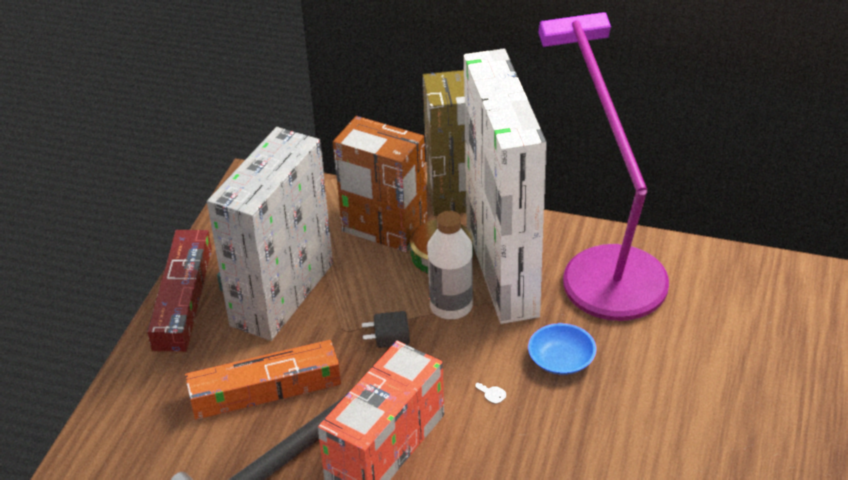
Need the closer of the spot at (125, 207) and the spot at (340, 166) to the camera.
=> the spot at (340, 166)
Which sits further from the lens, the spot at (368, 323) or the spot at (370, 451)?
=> the spot at (368, 323)
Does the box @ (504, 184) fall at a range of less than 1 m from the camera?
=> nope
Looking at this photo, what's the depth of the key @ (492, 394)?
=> 1.67 m
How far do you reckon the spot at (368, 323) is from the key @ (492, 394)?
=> 0.19 m
